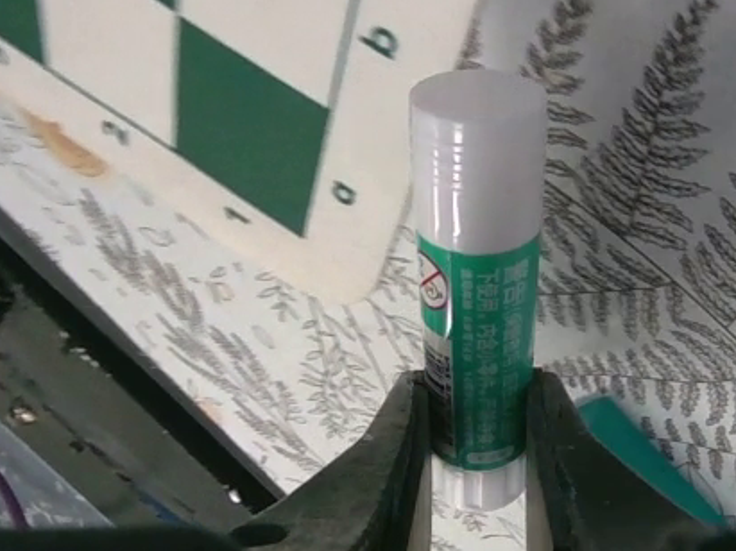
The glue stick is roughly 18 millimeters across.
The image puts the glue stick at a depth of 101 millimeters.
